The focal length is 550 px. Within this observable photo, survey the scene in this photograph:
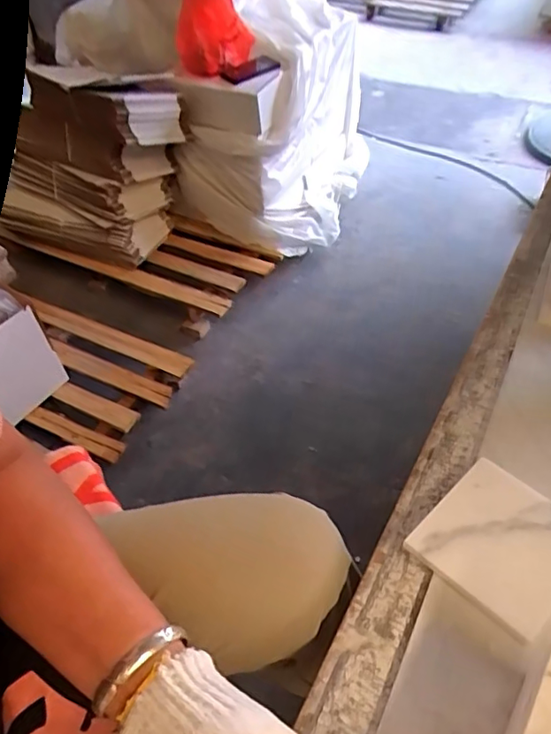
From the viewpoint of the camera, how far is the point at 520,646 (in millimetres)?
342

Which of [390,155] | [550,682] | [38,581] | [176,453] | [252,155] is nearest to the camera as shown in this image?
[550,682]

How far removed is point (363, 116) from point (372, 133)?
5.79 inches

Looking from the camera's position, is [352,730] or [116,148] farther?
[116,148]

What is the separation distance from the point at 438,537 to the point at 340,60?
5.727 feet

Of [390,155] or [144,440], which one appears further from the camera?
[390,155]

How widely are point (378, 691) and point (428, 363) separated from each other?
4.768 feet

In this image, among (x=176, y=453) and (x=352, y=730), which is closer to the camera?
(x=352, y=730)

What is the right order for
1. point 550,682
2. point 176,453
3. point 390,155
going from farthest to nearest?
1. point 390,155
2. point 176,453
3. point 550,682

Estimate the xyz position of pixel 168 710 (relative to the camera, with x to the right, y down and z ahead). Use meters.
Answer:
(-0.054, 0.174, 0.267)

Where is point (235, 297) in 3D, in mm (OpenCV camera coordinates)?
(-128, -220, 1810)

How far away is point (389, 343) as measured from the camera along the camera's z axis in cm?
182.2

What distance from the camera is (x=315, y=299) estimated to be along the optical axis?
6.249 ft

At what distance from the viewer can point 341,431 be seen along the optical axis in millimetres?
1510

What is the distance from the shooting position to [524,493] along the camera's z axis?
413 millimetres

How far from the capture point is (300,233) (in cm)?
186.9

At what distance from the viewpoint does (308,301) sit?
6.198ft

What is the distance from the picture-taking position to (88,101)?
1.58 meters

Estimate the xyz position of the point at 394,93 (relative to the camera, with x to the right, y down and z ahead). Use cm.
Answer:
(53.6, -122.8, 260.4)

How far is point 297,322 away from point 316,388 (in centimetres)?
32.5

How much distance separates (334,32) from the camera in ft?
5.71

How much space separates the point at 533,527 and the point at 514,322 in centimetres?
25.1

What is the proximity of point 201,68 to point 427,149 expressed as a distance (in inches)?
43.04
